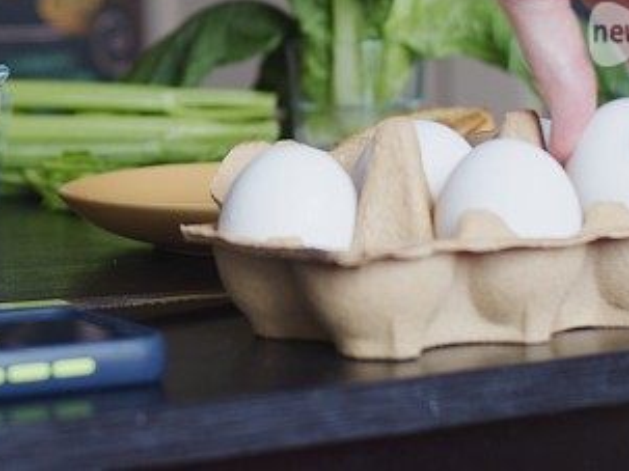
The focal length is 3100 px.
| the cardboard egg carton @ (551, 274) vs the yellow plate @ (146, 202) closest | The cardboard egg carton. |
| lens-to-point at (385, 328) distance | 92 centimetres. |
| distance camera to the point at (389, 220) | 96 centimetres. |
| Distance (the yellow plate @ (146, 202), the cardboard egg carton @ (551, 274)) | 27 centimetres. |
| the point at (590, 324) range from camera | 97 centimetres. |
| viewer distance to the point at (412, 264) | 92 centimetres. |
